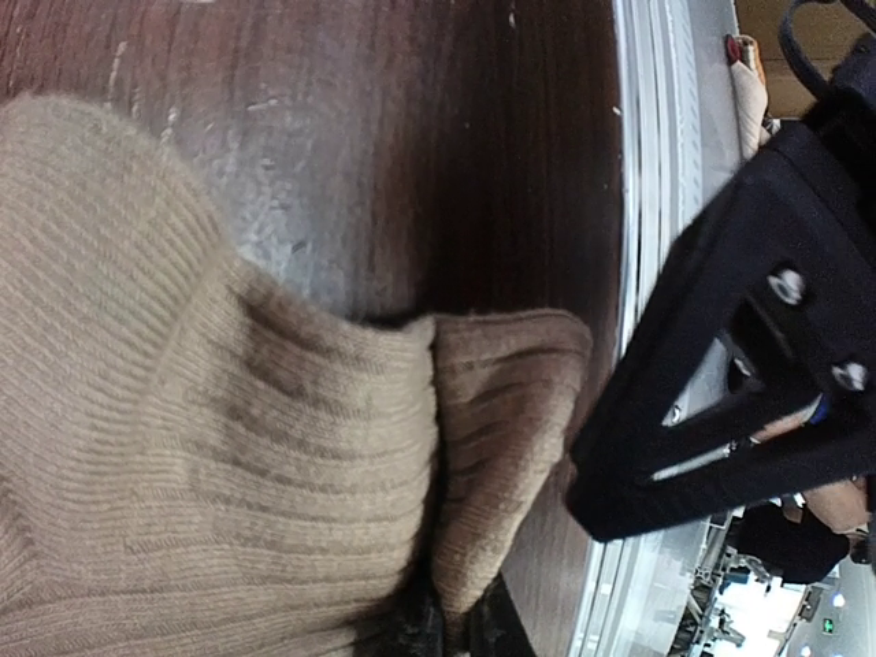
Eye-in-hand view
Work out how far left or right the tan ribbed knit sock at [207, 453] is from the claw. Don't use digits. three centimetres left
